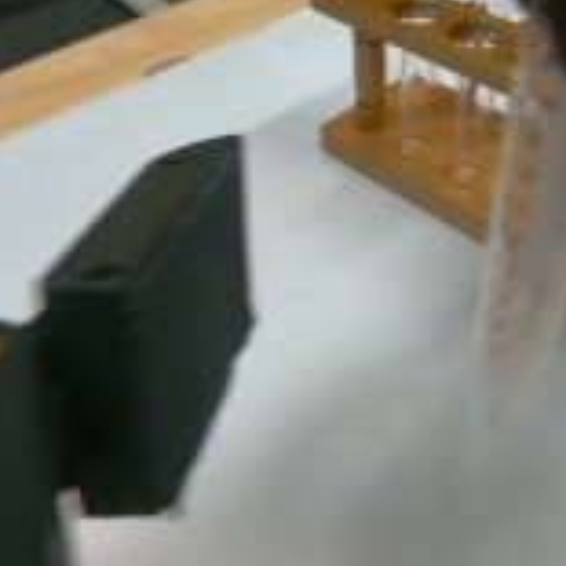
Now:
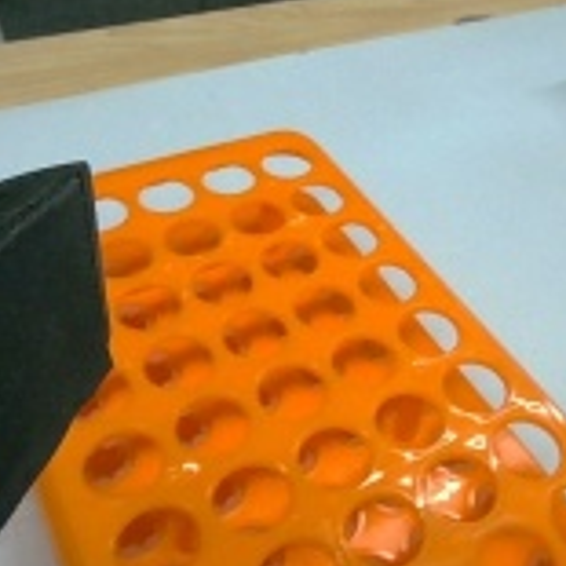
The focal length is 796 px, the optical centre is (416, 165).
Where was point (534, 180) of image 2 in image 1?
hidden
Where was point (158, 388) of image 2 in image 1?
out of view
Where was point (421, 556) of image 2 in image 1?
out of view
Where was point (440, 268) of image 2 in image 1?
hidden
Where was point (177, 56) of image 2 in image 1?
out of view
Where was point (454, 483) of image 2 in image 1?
out of view
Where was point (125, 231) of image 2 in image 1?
out of view
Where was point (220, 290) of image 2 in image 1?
out of view
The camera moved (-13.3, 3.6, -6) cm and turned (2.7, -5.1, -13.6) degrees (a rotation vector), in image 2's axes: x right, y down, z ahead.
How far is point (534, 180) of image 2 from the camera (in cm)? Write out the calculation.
In image 1: hidden, so can't triangulate
Estimated depth: about 38.4 cm
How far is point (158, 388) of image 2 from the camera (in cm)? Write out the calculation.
In image 1: out of view, so can't triangulate
Estimated depth: about 20.5 cm
